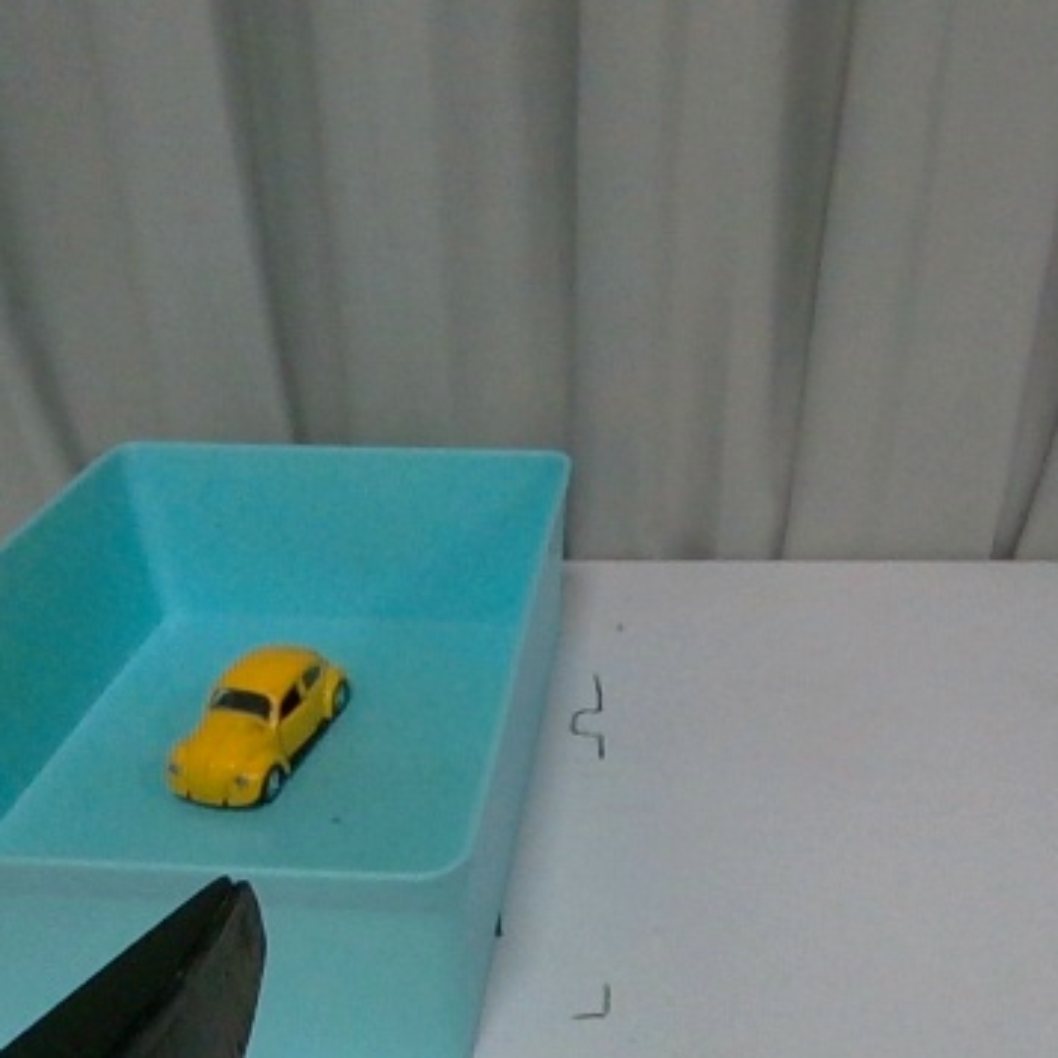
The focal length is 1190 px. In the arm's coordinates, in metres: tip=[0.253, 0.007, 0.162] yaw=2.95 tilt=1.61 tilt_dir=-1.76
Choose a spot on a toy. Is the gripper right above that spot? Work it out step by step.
Toy: pixel (274, 697)
Where the gripper would land: below the image
Gap right in the image ≈ -0.148 m
Gap up in the image ≈ 0.354 m
Image right, in the arm's axes = (cos(yaw), sin(yaw)) = (cos(2.95), sin(2.95)) = (-0.982, 0.190)
Image up, in the arm's axes = (-sin(yaw), cos(yaw)) = (-0.190, -0.982)
Move = gap right · image right + gap up · image up = -0.148 · (-0.982, 0.190) + 0.354 · (-0.190, -0.982) = (0.078, -0.376) m
Target = tip + move = (0.253, 0.007) + (0.078, -0.376) = (0.331, -0.369) m
Length of the move = √(0.078² + (-0.376)²) = 0.384 m
Lined up (within 0.02 m)? 0.384 ≥ 0.02, so no
